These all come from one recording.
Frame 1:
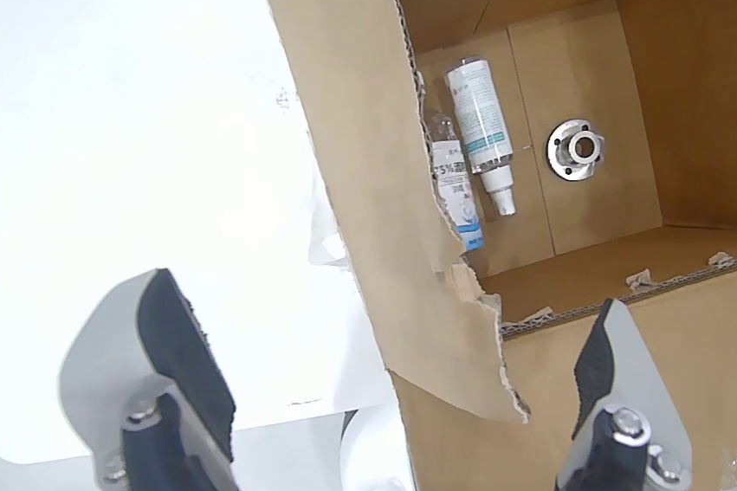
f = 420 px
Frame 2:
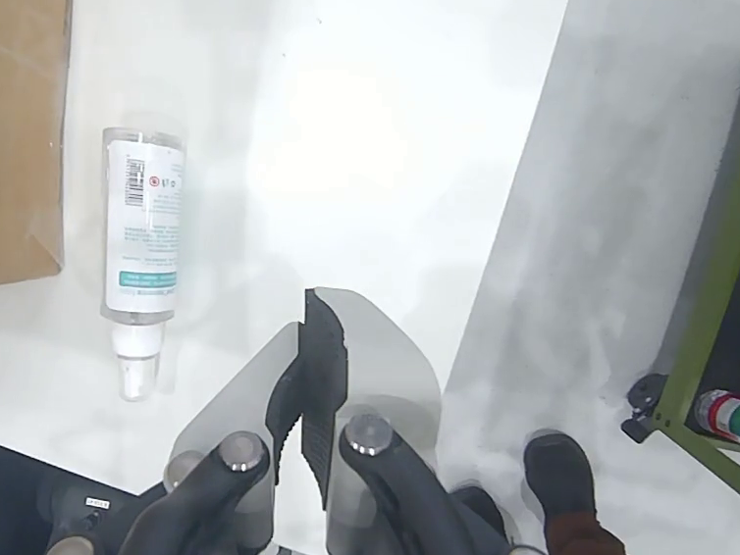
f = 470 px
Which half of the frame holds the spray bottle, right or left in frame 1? right
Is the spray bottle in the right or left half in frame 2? left
